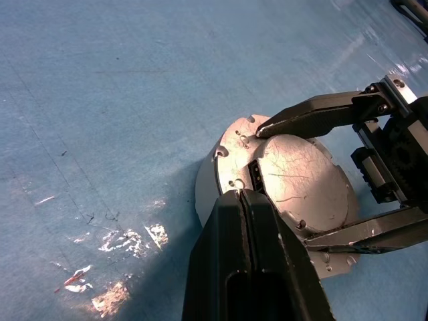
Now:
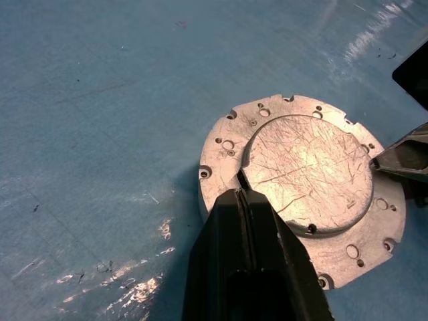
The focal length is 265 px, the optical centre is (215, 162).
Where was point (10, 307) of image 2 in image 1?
[29, 227]
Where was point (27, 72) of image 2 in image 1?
[76, 41]
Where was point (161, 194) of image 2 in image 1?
[170, 169]
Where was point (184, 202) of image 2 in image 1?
[188, 182]
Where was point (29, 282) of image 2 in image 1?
[48, 211]
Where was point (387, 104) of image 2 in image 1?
hidden
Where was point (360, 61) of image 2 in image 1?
hidden
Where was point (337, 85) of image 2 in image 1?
hidden
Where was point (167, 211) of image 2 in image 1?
[172, 185]
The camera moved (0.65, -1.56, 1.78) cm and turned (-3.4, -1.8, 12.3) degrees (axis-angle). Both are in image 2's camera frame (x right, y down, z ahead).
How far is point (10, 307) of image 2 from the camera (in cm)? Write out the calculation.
Match in image 1: (29, 227)
Lens distortion: small
Corrected for the turn = (29, 227) rotated by (3.4, 1.8, -12.3) degrees = (60, 245)
Parallax in y = 245 − 307 = -62 px
Pixels from centre = 245 − 162 = 83 px
Depth = (focal length × move down − pixels from centre × move ahead) / parallax = (265 × (-1.56) − 83 × 1.78) / (-62) = (-413.4 − 147.74) / (-62) = -561.14 / (-62) = 9.1 cm
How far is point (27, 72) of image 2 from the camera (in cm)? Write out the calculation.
Match in image 1: (76, 41)
Lens distortion: small
Corrected for the turn = (76, 41) rotated by (3.4, 1.8, -12.3) degrees = (59, 56)
Parallax in x = 59 − 27 = 32 px
Pixels from centre = 59 − 215 = -156 px
Depth = (focal length × move right − pixels from centre × move ahead) / parallax = (265 × 0.65 − (-156) × 1.78) / 32 = (172.25 − (-277.68)) / 32 = 449.93 / 32 = 14.1 cm
